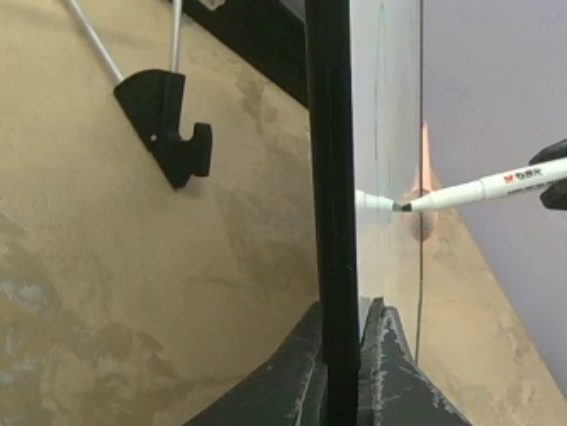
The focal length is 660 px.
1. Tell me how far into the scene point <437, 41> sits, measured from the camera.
768 mm.
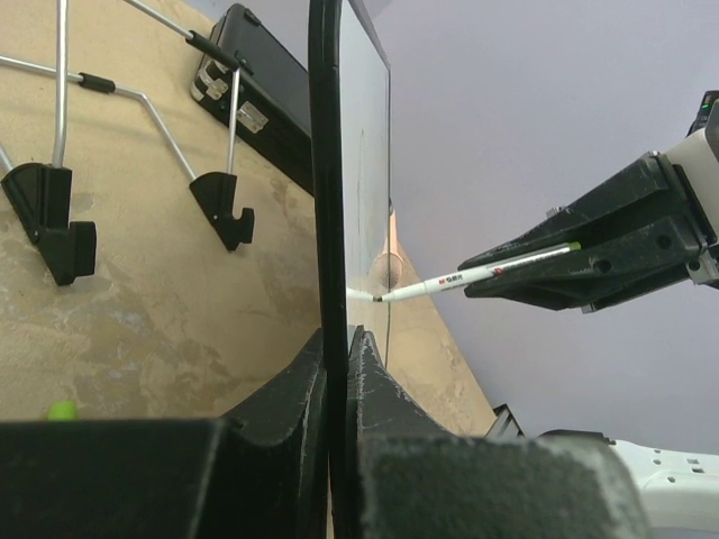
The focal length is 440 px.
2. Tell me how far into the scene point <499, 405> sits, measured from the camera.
737 mm.
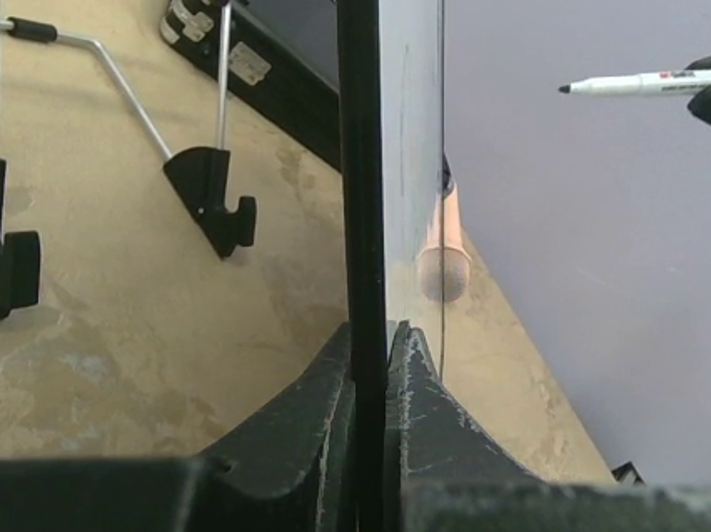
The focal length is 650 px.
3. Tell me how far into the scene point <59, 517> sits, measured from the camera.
42 mm.
